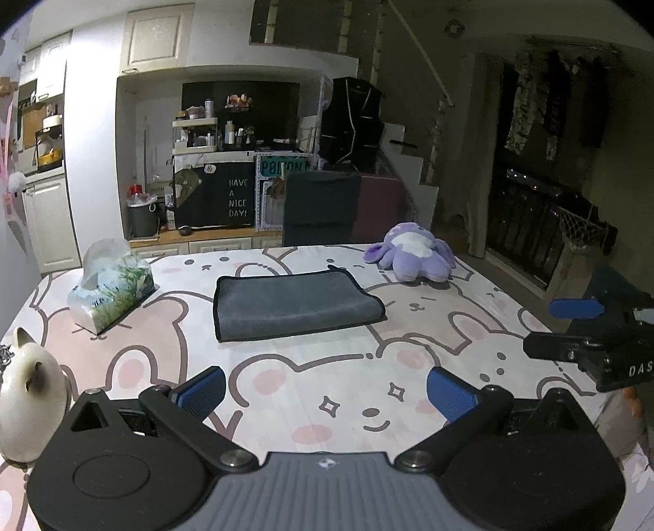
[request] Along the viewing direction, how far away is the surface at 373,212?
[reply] 7 ft
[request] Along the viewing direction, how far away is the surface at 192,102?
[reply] 6 ft
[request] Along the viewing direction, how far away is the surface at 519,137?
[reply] 6 ft
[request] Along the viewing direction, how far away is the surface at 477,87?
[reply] 8 ft
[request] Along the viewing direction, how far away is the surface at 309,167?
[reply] 7 ft
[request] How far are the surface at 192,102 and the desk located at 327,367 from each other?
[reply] 8 ft
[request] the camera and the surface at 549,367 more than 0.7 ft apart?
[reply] Yes
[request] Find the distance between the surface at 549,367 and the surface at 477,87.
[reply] 11 ft
